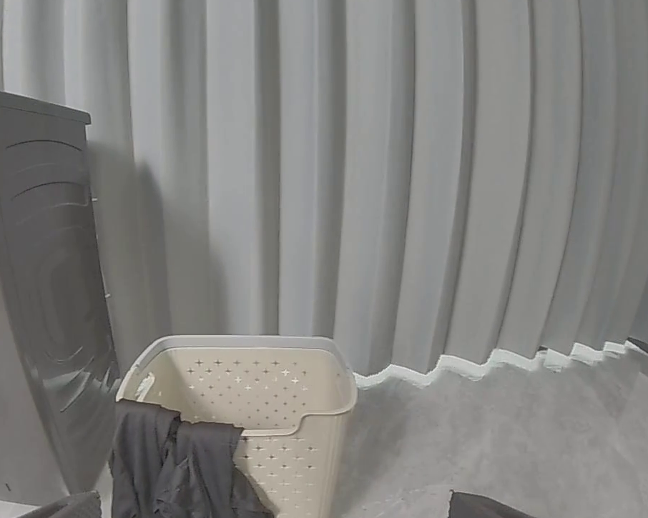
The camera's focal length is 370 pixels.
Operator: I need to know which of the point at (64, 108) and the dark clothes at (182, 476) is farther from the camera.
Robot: The point at (64, 108)
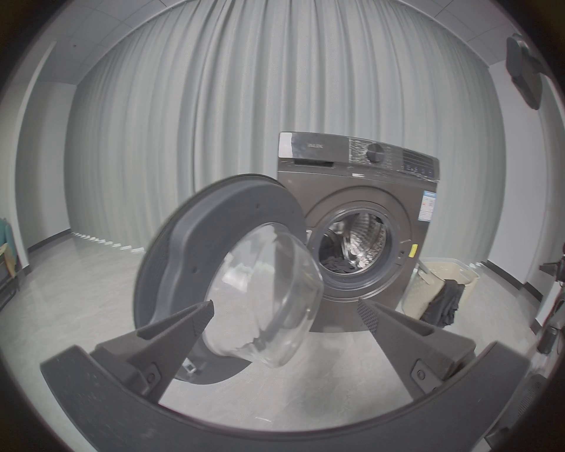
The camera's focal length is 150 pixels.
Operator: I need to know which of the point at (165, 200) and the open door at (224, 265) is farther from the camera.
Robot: The point at (165, 200)
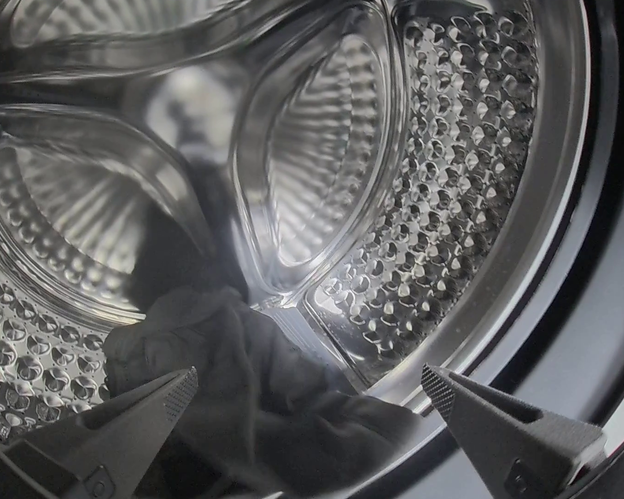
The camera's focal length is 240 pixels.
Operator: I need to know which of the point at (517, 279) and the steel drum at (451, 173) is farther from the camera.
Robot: The steel drum at (451, 173)
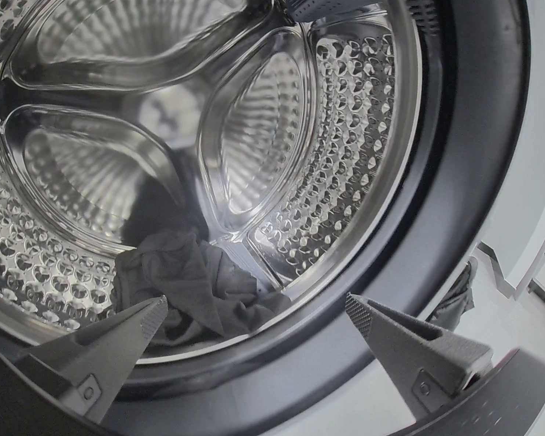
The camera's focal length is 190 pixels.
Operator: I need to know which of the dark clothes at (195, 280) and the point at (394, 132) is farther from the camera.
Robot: The dark clothes at (195, 280)
